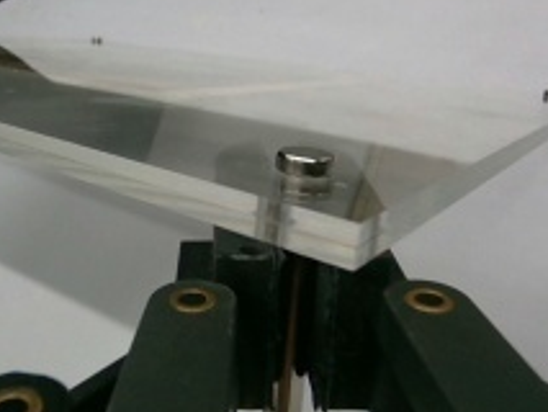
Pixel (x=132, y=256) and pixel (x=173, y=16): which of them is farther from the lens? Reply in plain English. Pixel (x=173, y=16) is more distant.
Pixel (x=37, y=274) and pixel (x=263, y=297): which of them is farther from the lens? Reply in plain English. Pixel (x=37, y=274) is more distant.
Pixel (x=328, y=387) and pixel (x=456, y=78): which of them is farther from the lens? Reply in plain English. Pixel (x=456, y=78) is more distant.
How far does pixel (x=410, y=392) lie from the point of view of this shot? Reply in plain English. Approximately 2.5 inches.
